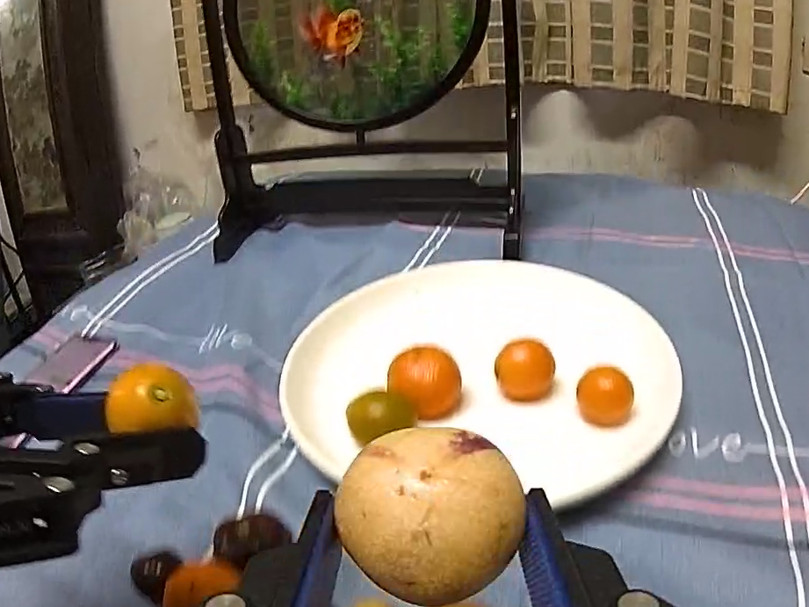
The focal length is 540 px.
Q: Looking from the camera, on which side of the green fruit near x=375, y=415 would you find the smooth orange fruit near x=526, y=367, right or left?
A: right
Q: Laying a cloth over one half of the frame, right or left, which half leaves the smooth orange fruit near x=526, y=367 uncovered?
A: left
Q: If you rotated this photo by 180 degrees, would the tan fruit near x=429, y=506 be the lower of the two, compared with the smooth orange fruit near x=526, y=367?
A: no
